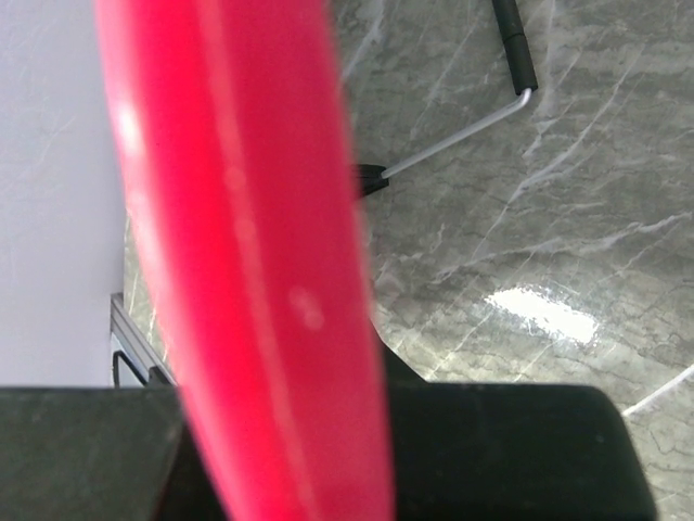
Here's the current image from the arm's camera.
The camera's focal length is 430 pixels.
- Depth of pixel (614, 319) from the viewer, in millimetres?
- Depth: 193 millimetres.
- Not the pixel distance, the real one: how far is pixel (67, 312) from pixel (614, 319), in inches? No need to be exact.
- About 31 inches apart.
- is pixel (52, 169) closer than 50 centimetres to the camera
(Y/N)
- N
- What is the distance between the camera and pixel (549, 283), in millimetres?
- Close to 212 millimetres.
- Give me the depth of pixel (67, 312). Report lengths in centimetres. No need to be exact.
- Approximately 70 centimetres.
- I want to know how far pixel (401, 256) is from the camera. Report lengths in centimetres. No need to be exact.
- About 28 centimetres.
